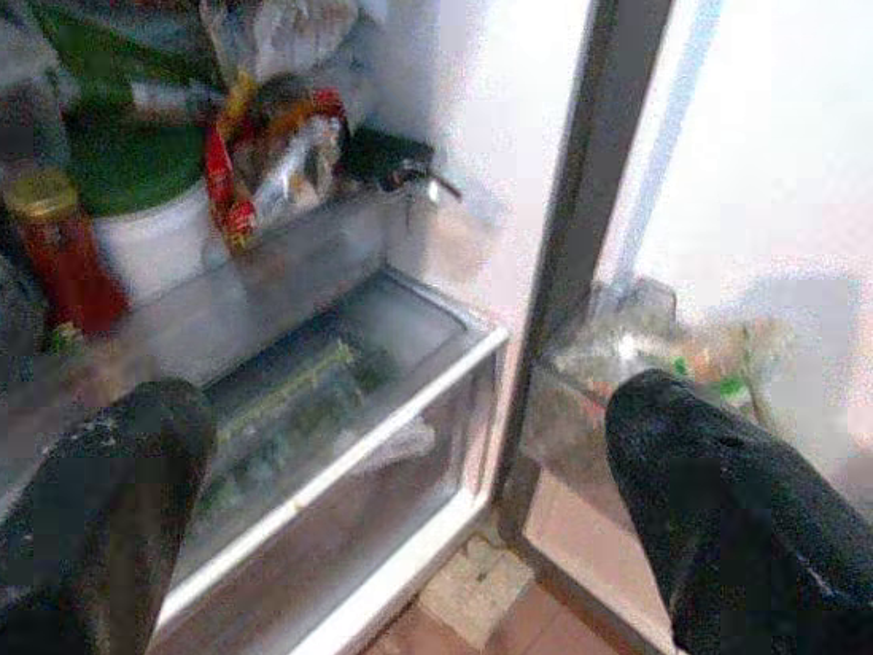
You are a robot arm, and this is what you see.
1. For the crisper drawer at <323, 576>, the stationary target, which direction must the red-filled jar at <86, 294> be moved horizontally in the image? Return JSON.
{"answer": "right"}
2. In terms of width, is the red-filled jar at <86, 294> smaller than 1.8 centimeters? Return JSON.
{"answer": false}
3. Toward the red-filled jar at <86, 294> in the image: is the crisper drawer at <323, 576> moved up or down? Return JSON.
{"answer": "up"}
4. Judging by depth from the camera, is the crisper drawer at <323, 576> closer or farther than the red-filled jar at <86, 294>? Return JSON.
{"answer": "farther"}
